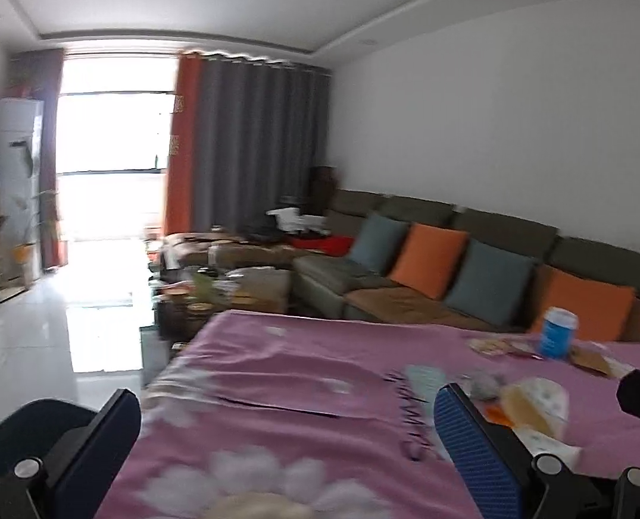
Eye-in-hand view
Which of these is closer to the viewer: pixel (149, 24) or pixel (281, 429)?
pixel (281, 429)
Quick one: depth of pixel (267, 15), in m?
2.75 m
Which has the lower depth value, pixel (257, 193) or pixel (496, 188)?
pixel (496, 188)
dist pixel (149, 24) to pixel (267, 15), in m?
1.12 m
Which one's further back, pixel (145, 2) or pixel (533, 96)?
pixel (145, 2)
